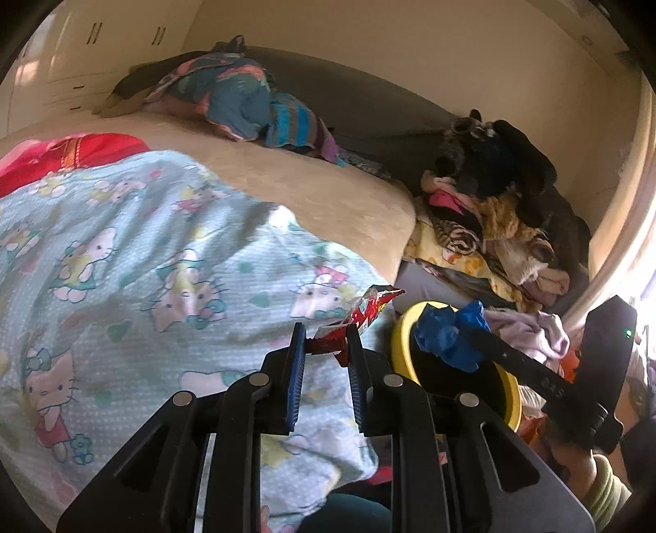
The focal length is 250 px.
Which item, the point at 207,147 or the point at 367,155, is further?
the point at 367,155

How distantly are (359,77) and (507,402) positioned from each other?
1.834 meters

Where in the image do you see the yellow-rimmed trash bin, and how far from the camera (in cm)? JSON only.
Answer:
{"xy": [399, 328], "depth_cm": 31.9}

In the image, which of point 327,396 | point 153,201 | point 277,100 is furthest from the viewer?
point 277,100

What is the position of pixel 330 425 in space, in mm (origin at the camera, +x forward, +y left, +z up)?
(194, -4, -139)

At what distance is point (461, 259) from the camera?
962 millimetres

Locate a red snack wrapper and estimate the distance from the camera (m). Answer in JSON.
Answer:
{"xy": [361, 313], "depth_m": 0.144}

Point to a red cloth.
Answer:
[61,153]

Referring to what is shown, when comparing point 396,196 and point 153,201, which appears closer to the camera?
point 153,201

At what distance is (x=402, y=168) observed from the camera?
1405mm

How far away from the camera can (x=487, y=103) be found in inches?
47.48

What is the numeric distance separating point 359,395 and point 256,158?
2.878 ft

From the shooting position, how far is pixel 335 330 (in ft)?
0.401

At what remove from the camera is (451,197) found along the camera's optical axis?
38.19 inches

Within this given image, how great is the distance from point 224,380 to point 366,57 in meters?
2.041

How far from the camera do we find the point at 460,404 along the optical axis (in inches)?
2.45

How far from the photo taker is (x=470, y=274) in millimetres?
961

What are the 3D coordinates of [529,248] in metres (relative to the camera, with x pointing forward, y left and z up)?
(0.790, -0.847, 0.090)

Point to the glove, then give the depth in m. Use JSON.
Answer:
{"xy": [449, 330], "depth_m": 0.195}

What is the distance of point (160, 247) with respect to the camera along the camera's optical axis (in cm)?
27.9

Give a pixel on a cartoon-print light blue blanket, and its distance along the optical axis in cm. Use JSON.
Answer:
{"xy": [143, 267], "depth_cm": 24.9}

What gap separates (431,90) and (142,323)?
76.48 inches
